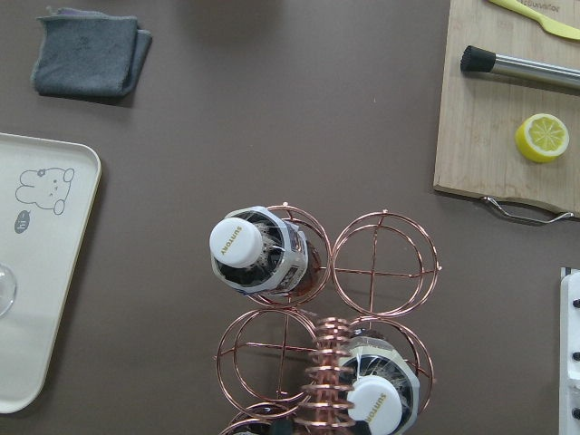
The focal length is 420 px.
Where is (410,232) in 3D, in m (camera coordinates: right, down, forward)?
(0.147, 0.015, 0.520)

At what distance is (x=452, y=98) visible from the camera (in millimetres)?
561

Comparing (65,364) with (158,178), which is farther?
(158,178)

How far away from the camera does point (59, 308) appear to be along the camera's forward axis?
1.541 ft

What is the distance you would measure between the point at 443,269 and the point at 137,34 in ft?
1.65

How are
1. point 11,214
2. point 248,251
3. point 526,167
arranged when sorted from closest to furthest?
point 248,251 → point 11,214 → point 526,167

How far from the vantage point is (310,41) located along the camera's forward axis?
0.59 metres

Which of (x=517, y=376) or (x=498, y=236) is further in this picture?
(x=498, y=236)

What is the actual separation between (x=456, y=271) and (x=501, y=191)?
118 mm

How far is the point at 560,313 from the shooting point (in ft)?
1.65

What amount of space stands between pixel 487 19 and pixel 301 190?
0.37m

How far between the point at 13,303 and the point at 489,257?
560 millimetres

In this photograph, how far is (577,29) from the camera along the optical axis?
1.949 feet

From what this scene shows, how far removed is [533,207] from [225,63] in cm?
44.4

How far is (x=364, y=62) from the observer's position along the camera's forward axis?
0.58 meters

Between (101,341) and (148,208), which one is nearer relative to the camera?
(101,341)

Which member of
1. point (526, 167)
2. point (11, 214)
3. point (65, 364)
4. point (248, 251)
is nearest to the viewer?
point (248, 251)

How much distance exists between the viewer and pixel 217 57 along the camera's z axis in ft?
1.88

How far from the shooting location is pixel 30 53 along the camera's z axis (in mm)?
561

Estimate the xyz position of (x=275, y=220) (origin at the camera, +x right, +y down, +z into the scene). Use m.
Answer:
(-0.012, 0.001, 0.323)

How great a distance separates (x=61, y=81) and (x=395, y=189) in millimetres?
449

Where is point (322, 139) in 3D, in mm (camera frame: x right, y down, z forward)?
(41, -105, 547)

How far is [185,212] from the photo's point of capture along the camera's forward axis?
1.683 feet
